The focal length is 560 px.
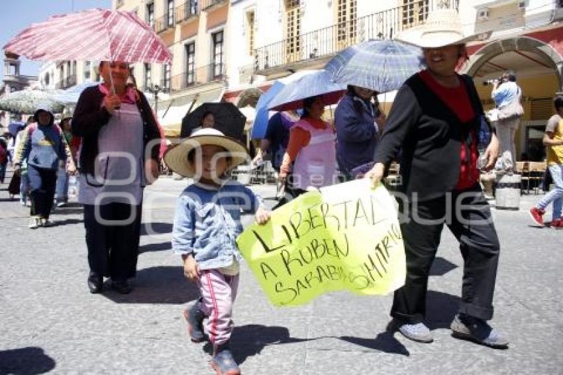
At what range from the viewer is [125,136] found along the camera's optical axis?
4176 mm

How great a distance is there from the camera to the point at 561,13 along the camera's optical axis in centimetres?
1224

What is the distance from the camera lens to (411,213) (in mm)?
3170

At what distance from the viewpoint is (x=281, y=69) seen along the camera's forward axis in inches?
823

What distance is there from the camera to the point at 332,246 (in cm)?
296

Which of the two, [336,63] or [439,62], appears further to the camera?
[336,63]

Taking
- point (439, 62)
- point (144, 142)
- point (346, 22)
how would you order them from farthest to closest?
point (346, 22)
point (144, 142)
point (439, 62)

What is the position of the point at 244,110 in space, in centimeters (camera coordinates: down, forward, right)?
(-255, 1842, -122)

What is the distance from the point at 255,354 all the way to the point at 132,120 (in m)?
2.13

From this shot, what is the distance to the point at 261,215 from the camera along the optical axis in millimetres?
2863

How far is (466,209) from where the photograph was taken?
3.14 m

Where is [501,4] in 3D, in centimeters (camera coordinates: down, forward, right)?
(-449, 1370, 540)

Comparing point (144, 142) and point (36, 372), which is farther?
point (144, 142)

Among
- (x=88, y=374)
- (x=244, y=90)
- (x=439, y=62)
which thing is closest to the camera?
(x=88, y=374)

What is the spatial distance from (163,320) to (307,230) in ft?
3.94

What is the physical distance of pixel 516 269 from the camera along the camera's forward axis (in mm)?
4953

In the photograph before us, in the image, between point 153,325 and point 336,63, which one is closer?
point 153,325

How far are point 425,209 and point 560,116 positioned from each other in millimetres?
5403

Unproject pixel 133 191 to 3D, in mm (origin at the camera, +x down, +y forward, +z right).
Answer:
(33, 4219, -1121)

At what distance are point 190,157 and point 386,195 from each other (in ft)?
3.58

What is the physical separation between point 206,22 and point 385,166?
83.7 feet

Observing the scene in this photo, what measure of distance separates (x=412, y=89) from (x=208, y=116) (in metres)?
2.53

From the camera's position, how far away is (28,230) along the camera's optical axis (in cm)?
741
